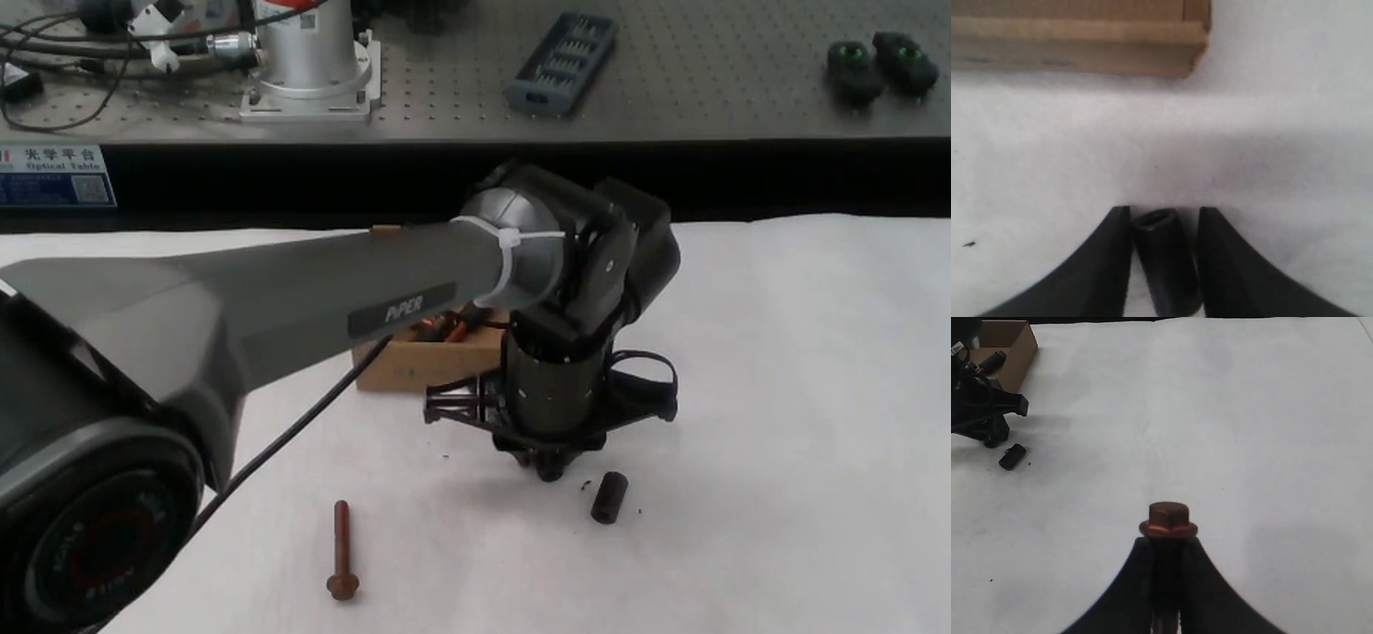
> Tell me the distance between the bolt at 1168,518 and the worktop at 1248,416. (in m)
0.407 m
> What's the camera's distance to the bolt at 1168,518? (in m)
0.102 m
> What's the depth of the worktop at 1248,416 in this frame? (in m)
0.481 m
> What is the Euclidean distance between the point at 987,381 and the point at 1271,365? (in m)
0.428 m
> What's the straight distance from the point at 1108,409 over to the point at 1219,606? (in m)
0.448 m
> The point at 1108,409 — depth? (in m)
0.493 m
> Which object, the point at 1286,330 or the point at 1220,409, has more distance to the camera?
The point at 1286,330
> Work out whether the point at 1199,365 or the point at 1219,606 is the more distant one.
The point at 1199,365
